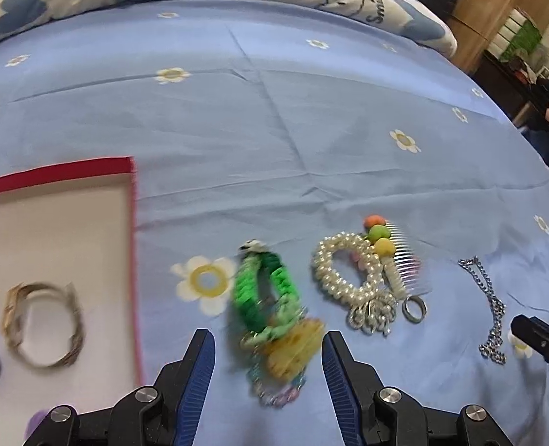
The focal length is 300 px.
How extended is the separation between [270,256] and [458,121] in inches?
22.11

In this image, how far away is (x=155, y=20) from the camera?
485 mm

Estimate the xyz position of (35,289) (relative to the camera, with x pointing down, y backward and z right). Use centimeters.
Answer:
(4.0, -15.7, -16.7)

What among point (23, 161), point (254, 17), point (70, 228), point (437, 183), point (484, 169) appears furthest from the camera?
point (254, 17)

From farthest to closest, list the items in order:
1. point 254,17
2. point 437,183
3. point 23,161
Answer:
point 254,17, point 437,183, point 23,161

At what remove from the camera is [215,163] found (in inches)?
10.71

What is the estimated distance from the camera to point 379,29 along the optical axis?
73.4 centimetres

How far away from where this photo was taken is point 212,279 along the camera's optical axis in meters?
0.203

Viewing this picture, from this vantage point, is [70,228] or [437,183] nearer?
[70,228]

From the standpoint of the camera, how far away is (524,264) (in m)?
0.311

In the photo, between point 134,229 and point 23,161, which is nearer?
point 134,229

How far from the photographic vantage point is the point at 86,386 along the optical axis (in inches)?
5.34

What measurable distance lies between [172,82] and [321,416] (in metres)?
0.390

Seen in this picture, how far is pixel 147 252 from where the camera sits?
0.670 ft

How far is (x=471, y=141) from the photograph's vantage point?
48.8cm

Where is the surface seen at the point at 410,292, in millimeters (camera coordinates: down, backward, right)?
(56, -235, 117)

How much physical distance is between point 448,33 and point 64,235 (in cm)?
138.0

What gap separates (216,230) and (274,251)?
0.156 ft

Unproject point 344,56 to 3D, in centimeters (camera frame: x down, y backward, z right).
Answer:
(-34.6, -54.0, 14.3)

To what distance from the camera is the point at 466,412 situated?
59mm

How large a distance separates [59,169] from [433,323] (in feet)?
1.138

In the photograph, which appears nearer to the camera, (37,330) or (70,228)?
(37,330)

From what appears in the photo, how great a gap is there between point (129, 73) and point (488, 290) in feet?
1.703
